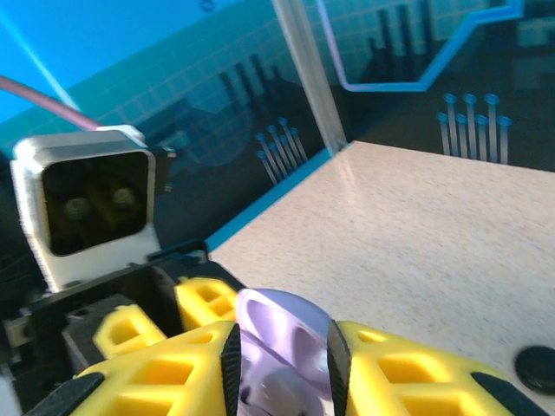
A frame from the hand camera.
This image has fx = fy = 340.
Is it the case that point (408,248) is closer to the camera than point (125,230)? Return a boolean.

false

Is it the case that point (254,26) is closer to the camera than point (488,25)? Return a boolean.

false

Is it the case that point (222,169) is closer to the camera than point (521,78)? Return a boolean.

false

What's the depth of point (214,230) in this frame? I need it in centimeters. No need to be exact. Digits only.

83

